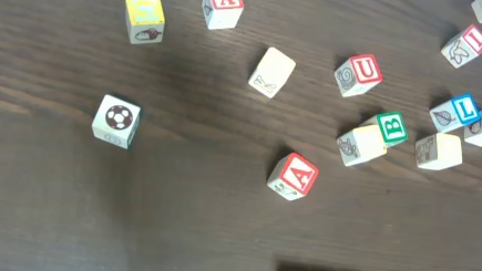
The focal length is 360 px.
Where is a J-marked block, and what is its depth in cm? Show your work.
Position in the image: (267, 79)
Edge pixels: (260, 90), (284, 55)
Apparent size = sqrt((284 - 260)^2 + (90 - 55)^2) = 42 px
Physical size ≈ 4.0 cm
Distance from the camera = focal length * physical size / apparent size = 360 * 4.0 / 42 = 34.3 cm
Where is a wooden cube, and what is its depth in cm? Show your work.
Position in the image: (144, 9)
Edge pixels: (126, 19), (164, 17)
Apparent size = sqrt((164 - 126)^2 + (19 - 17)^2) = 38 px
Physical size ≈ 3.3 cm
Distance from the camera = focal length * physical size / apparent size = 360 * 3.3 / 38 = 31.3 cm
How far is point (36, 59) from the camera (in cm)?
31.5
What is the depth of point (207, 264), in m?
0.314
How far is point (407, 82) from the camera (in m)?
0.409
